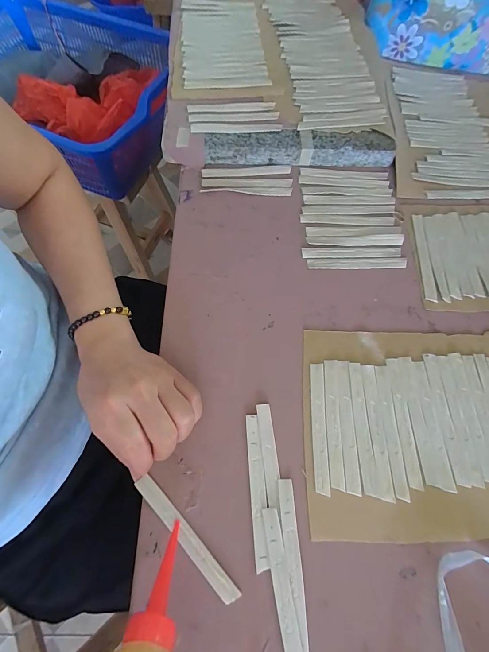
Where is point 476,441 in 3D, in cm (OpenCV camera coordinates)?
(21.4, 10.7, 28.1)

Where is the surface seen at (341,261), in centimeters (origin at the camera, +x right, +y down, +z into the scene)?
(11.2, -7.4, 35.2)

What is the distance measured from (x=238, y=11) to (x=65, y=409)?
0.627 m

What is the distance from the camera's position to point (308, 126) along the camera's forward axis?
1.302 feet

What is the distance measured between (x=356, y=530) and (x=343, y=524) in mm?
11

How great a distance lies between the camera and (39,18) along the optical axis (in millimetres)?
727

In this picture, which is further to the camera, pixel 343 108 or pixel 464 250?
pixel 343 108

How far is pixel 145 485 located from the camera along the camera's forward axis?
0.841ft

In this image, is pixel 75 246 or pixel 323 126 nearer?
pixel 75 246

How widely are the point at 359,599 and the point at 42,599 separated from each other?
0.326 meters

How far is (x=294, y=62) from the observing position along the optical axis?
1.468 ft

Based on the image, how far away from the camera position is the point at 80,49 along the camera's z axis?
743 millimetres

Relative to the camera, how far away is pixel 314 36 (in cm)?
46.7

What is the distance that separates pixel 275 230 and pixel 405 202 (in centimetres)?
17.5

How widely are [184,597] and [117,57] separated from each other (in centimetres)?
97.3

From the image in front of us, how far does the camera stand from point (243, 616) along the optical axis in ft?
0.748

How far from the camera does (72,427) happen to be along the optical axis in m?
0.303

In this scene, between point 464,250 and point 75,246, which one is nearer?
point 75,246

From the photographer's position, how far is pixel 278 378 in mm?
297

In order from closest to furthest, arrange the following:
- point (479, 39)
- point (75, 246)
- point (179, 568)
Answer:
point (179, 568) → point (75, 246) → point (479, 39)

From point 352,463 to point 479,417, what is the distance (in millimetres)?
133

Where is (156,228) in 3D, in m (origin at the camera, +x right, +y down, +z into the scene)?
(-0.294, -0.326, 1.019)

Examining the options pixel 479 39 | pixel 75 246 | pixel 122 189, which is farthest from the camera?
pixel 122 189
